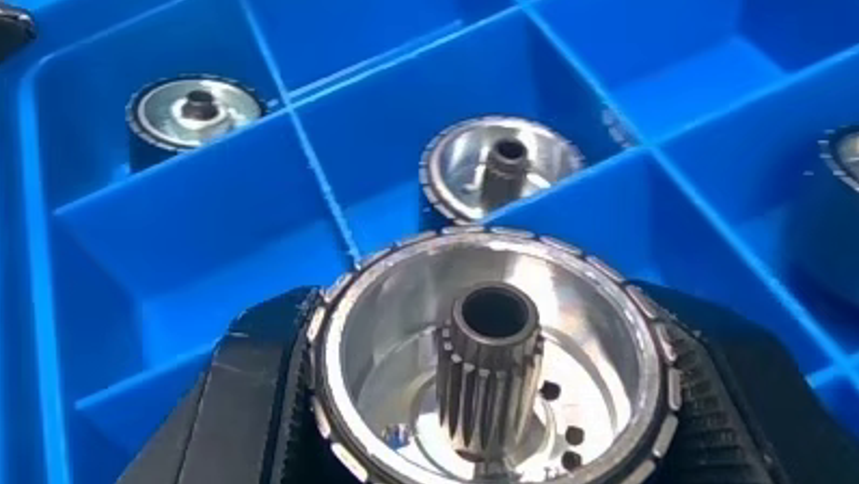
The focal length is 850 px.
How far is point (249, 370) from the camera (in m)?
0.077
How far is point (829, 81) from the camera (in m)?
0.154
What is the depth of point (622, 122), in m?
0.159
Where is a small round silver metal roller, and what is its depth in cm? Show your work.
Position in the image: (497, 383)
Edges: (320, 433), (673, 415)
Span in the image = √((673 - 320)² + (433 - 415)²) = 353 px
Actual span ≈ 3.2 cm
Distance = focal length × actual span / span in the image = 850 × 3.2 / 353 = 7.7 cm
